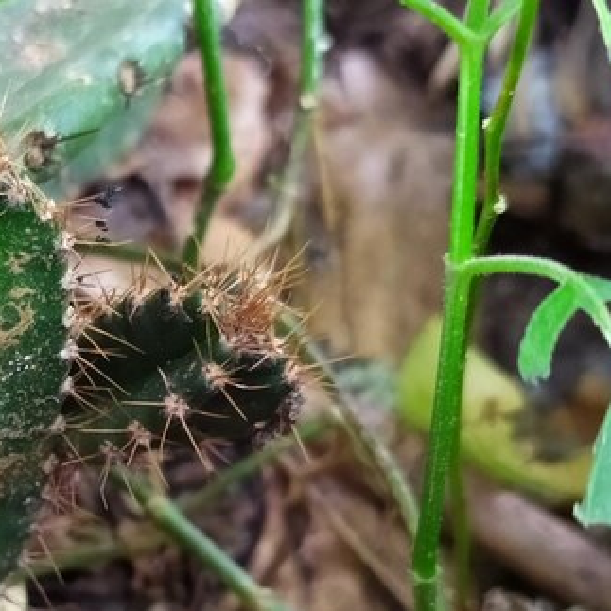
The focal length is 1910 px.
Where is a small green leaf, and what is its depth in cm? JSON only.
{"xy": [545, 331], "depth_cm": 21.2}
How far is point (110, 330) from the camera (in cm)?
24.1
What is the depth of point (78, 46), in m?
0.263
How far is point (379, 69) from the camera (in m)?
0.369
